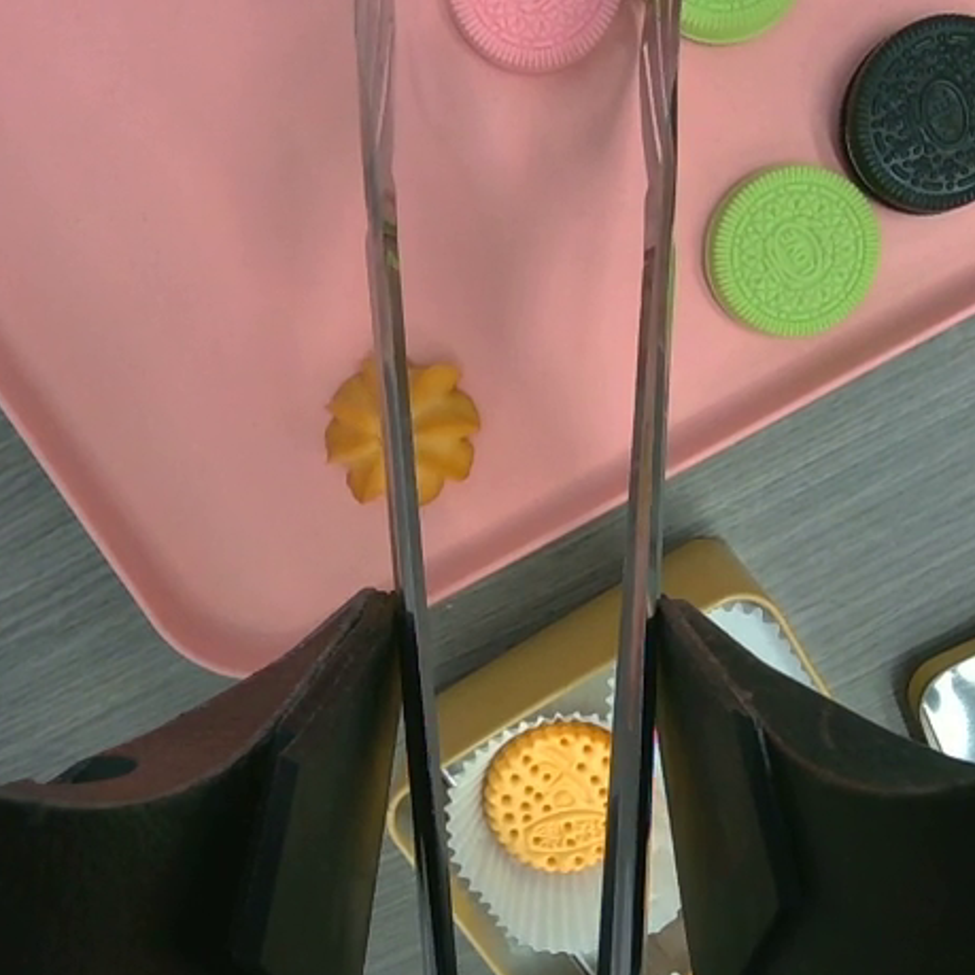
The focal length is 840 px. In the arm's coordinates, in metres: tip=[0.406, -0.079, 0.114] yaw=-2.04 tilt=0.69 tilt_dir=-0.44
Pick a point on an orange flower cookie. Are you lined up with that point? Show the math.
Orange flower cookie: at (549, 776)
Spot straight below the gripper: (534, 515)
Error right in the image ≈ 0.005 m
Error up in the image ≈ -0.078 m
Image right, in the arm's axes = (cos(yaw), sin(yaw)) = (cos(-2.04), sin(-2.04)) = (-0.452, -0.892)
Image up, in the arm's axes = (-sin(yaw), cos(yaw)) = (0.892, -0.452)
Move = error right * image right + error up * image up = 0.005 * (-0.452, -0.892) + (-0.078) * (0.892, -0.452) = (-0.072, 0.031) m
Target = tip + move = (0.406, -0.079) + (-0.072, 0.031) = (0.334, -0.048) m
Distance to move = sqrt((-0.072)^2 + 0.031^2) = 0.078 m
Lined up (within 0.02 m)? 0.078 >= 0.02, so no
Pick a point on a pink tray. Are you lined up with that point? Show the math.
Pink tray: at (109, 181)
Spot straight below the gripper: (534, 515)
Error right in the image ≈ -0.114 m
Error up in the image ≈ 0.091 m
Image right, in the arm's axes = (cos(yaw), sin(yaw)) = (cos(-2.04), sin(-2.04)) = (-0.452, -0.892)
Image up, in the arm's axes = (-sin(yaw), cos(yaw)) = (0.892, -0.452)
Move = error right * image right + error up * image up = -0.114 * (-0.452, -0.892) + 0.091 * (0.892, -0.452) = (0.133, 0.061) m
Target = tip + move = (0.406, -0.079) + (0.133, 0.061) = (0.539, -0.018) m
Distance to move = sqrt(0.133^2 + 0.061^2) = 0.146 m
Lined up (within 0.02 m)? 0.146 >= 0.02, so no
